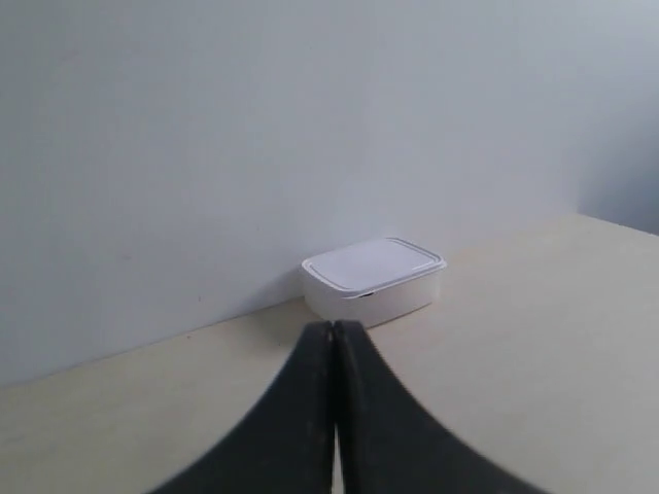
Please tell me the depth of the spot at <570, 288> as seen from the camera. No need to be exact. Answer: Around 30 inches.
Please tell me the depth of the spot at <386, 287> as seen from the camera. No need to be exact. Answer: Around 26 inches.
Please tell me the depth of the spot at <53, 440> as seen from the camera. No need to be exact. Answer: Around 20 inches.
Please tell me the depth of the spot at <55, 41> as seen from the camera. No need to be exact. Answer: Around 20 inches.
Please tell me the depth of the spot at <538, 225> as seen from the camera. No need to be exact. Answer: Around 40 inches.
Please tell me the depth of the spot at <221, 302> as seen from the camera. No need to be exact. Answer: Around 28 inches.
